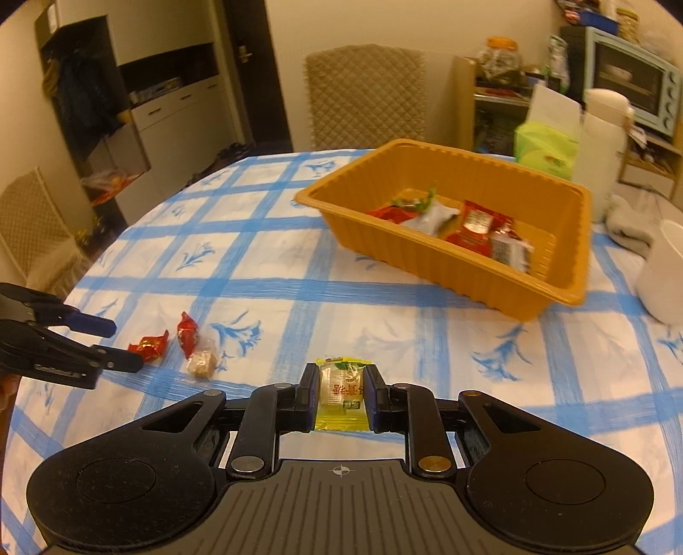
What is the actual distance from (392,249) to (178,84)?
2.953 m

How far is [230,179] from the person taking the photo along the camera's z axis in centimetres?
53.9

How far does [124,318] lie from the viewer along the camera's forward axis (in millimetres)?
310

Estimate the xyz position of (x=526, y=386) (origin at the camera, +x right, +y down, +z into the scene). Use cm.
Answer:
(13.8, 6.8, 20.3)

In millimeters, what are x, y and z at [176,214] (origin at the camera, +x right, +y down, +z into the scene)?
(-279, -135, 473)

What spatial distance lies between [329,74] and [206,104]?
6.588 ft

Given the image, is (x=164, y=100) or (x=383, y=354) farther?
(x=164, y=100)

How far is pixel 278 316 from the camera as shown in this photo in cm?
28.5

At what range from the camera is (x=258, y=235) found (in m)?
0.385

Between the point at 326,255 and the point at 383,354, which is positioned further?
the point at 326,255

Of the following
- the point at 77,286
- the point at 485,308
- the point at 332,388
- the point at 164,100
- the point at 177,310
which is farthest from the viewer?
the point at 164,100

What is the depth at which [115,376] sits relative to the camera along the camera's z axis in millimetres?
252

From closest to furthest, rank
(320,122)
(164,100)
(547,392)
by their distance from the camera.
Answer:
1. (547,392)
2. (320,122)
3. (164,100)

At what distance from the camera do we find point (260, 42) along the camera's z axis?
2243 millimetres

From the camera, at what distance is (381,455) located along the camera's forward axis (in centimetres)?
18.7

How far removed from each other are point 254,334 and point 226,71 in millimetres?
3168

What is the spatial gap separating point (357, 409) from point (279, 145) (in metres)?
3.259

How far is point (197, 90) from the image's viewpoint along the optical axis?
83.61 inches

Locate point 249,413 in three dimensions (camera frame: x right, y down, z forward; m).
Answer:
(-0.024, 0.030, 0.076)

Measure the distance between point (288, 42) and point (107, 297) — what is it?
1.264 meters

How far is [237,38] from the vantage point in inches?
87.11

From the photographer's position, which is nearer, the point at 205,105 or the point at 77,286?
the point at 77,286

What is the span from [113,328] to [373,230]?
0.279m
